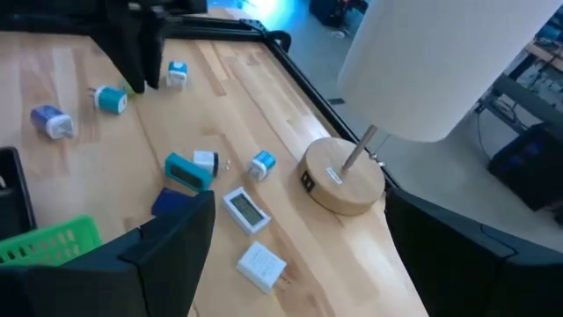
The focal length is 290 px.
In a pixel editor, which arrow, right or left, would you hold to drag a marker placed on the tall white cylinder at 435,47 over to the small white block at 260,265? left
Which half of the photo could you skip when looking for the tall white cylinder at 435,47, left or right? left
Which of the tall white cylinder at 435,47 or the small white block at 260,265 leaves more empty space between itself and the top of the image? the small white block
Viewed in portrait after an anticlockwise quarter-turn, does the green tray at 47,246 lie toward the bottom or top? bottom
